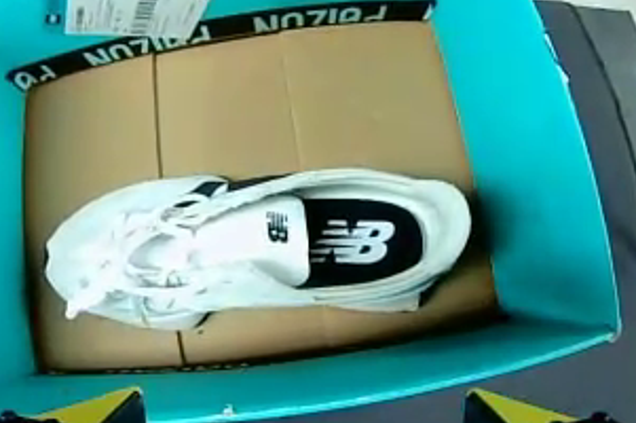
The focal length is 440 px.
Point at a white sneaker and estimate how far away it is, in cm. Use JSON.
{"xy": [159, 252], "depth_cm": 25.7}
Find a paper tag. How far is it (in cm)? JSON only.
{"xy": [108, 5], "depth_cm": 27.8}
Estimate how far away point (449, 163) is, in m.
0.35
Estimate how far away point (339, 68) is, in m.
0.36
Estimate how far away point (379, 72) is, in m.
0.36
